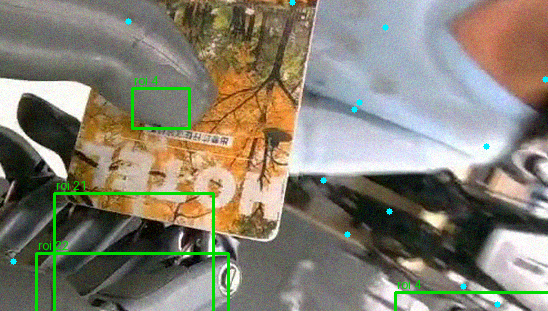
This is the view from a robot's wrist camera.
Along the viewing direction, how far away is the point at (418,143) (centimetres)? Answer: 74.2 centimeters
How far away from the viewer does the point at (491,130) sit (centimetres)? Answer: 72.5 centimeters
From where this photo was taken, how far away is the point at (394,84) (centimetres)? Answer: 73.8 centimeters
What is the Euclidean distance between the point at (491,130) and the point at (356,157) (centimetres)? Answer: 18.6 centimeters
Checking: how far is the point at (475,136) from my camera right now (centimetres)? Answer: 72.8 centimeters
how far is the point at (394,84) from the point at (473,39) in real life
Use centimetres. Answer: 11.5 centimeters
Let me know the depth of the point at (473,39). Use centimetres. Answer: 70.7 centimeters
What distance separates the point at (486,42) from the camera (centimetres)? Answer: 70.0 centimeters
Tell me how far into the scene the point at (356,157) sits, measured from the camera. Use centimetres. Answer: 75.9 centimeters
